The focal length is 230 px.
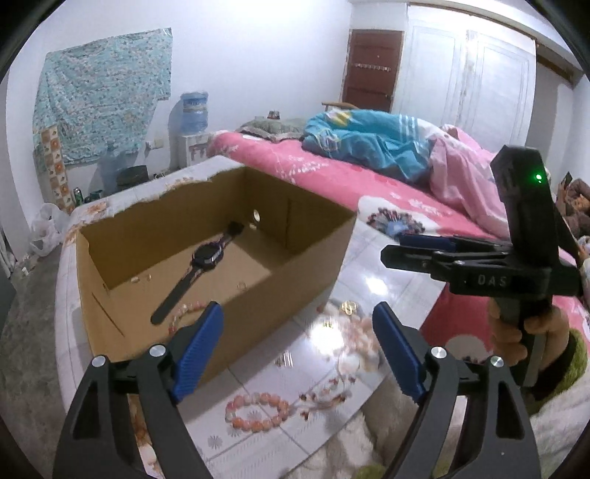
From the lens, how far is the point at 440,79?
1.587m

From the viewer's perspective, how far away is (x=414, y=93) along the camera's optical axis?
6.239 feet

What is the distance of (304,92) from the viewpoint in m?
2.262

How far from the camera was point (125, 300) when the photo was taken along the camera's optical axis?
9.93 inches

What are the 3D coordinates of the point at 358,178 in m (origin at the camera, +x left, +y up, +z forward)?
(-0.182, 0.200, 0.614)

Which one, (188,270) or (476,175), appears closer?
(188,270)

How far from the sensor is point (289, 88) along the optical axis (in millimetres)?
2110

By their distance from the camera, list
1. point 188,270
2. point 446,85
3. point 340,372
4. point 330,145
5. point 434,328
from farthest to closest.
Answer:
point 446,85 > point 330,145 > point 434,328 > point 188,270 > point 340,372

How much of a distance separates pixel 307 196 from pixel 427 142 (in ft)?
1.907

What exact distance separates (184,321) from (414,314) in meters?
0.311

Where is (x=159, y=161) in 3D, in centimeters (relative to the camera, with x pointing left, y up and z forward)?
(124.7, 80.0, 171.3)

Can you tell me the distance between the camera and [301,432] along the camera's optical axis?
166mm

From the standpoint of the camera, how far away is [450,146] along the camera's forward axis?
55.4cm

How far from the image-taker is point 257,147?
726mm

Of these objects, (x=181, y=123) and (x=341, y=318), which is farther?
(x=181, y=123)

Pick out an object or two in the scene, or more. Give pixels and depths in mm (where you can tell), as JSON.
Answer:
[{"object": "pink cover", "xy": [332, 166], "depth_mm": 674}, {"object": "black watch", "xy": [201, 264], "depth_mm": 313}, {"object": "gold ring", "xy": [349, 306]}, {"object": "pink bead bracelet", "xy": [258, 411]}, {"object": "open cardboard box", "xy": [280, 291], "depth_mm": 206}, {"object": "water dispenser", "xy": [194, 114]}]

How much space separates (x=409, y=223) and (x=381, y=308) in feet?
1.261

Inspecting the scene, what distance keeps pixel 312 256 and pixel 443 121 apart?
265.7cm
